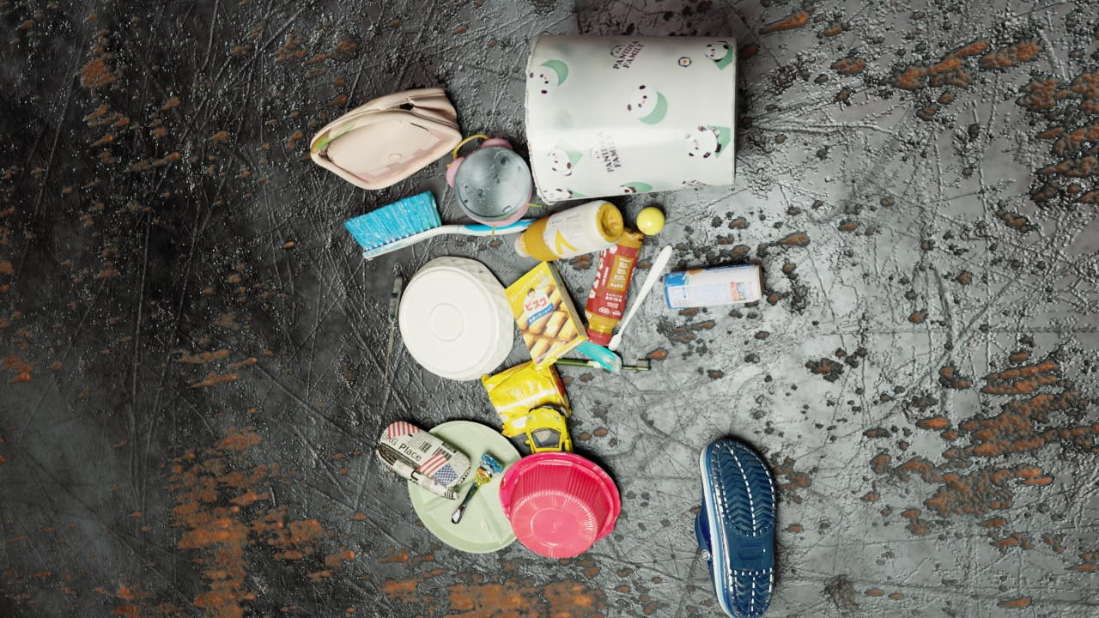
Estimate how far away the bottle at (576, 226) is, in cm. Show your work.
Edge pixels: (516, 251), (622, 217)
Actual span across the line of sight ~ 16.2 cm
Span in pixels = sqrt((622 - 516)**2 + (251 - 217)**2) = 111 px
Focal length ~ 790 px
Depth = focal length * actual span / span in pixels = 790 * 16.2 / 111 = 115.3 cm
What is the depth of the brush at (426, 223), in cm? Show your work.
Edge pixels: (363, 248), (533, 218)
Actual span across the line of sight ~ 27.5 cm
Span in pixels = sqrt((533 - 363)**2 + (248 - 218)**2) = 173 px
Depth = focal length * actual span / span in pixels = 790 * 27.5 / 173 = 125.6 cm
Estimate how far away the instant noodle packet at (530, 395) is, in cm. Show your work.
Edge pixels: (492, 405), (561, 380)
Actual span across the line of sight ~ 11.6 cm
Span in pixels = sqrt((561 - 492)**2 + (405 - 380)**2) = 73 px
Depth = focal length * actual span / span in pixels = 790 * 11.6 / 73 = 125.5 cm
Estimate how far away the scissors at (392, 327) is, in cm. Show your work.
Edge pixels: (400, 273), (384, 380)
Actual span across the line of sight ~ 17.7 cm
Span in pixels = sqrt((400 - 384)**2 + (380 - 273)**2) = 108 px
Depth = focal length * actual span / span in pixels = 790 * 17.7 / 108 = 129.5 cm
